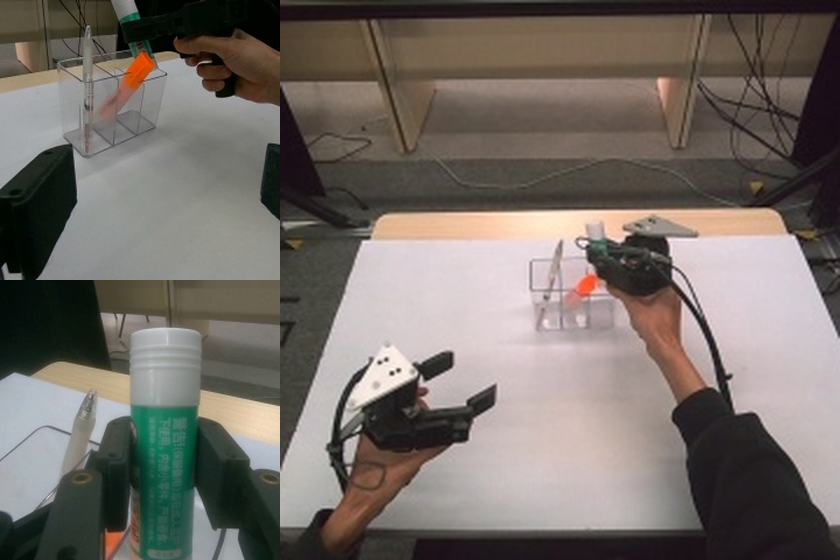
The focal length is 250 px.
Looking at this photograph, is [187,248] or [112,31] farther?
[112,31]

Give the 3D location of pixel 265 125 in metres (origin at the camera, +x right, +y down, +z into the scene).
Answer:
(0.219, -0.025, 0.433)

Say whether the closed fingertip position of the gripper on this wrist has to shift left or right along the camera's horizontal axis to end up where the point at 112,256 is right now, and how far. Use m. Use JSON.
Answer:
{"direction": "left", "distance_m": 0.038}

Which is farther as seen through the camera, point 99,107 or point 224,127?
point 224,127

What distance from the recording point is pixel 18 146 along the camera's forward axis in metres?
0.318

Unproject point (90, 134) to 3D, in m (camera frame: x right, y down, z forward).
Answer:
(-0.057, -0.006, 0.293)

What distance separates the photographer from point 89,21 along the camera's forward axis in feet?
5.636

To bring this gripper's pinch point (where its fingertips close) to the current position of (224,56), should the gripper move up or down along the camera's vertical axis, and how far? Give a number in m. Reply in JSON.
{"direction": "up", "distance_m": 0.099}

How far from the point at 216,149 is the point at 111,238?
201 mm

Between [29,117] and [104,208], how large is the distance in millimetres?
193

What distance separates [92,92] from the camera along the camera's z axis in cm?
26.1

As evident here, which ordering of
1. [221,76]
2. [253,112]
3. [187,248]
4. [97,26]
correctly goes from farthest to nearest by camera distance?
[97,26] → [253,112] → [221,76] → [187,248]

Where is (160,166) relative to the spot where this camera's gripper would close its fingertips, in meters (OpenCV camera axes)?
(0.012, 0.026, 0.208)

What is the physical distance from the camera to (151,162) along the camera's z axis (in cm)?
32.4

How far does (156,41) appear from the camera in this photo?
1469mm

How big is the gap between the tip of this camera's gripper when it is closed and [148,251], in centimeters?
14.9

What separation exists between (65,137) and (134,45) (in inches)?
5.70

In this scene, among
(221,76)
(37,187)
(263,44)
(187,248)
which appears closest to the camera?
(37,187)

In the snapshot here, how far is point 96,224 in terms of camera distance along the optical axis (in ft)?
0.803

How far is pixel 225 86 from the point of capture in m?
0.305

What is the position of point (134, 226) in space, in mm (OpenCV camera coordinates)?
(-5, 85, 248)

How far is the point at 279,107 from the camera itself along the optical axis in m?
0.494

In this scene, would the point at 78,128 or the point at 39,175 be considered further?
the point at 78,128

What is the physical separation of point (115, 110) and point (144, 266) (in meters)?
0.168

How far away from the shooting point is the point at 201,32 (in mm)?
261

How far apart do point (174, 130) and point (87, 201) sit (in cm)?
18.2

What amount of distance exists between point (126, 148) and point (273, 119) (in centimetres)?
28.9
